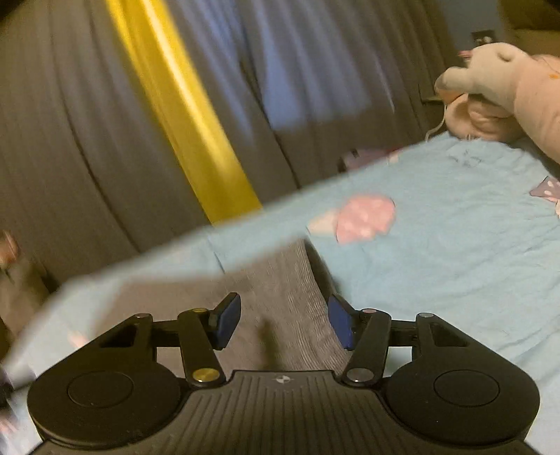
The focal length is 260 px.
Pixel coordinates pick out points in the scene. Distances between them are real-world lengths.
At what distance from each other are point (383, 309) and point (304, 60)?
125.9cm

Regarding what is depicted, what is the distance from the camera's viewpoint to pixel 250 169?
1.183 meters

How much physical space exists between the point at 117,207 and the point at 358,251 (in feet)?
4.277

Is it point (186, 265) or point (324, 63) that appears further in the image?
point (324, 63)

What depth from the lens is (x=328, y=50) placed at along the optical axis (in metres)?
1.058

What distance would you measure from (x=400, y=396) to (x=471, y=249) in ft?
0.915

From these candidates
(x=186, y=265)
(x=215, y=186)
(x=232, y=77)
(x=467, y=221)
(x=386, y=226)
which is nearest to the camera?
(x=467, y=221)

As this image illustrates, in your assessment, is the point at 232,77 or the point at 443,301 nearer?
the point at 443,301

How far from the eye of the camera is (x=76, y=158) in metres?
1.013

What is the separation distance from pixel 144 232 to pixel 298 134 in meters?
0.947

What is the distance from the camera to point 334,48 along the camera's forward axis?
3.460 feet

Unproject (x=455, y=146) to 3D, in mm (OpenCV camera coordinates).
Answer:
(370, -202, 455)

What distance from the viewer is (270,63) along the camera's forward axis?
40.83 inches

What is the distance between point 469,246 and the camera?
253 millimetres

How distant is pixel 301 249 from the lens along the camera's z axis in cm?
25.2

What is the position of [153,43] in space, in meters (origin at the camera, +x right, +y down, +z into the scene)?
(-0.649, -0.961, 0.891)

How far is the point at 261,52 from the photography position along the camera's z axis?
100.7cm

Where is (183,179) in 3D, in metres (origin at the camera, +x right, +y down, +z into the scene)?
(-0.506, -0.298, 1.211)

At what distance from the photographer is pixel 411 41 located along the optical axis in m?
1.032

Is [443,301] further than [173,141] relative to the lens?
No

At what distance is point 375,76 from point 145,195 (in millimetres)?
1346

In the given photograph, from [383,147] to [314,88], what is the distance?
49.0 cm

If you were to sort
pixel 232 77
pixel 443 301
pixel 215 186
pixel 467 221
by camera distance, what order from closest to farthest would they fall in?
pixel 443 301
pixel 467 221
pixel 232 77
pixel 215 186
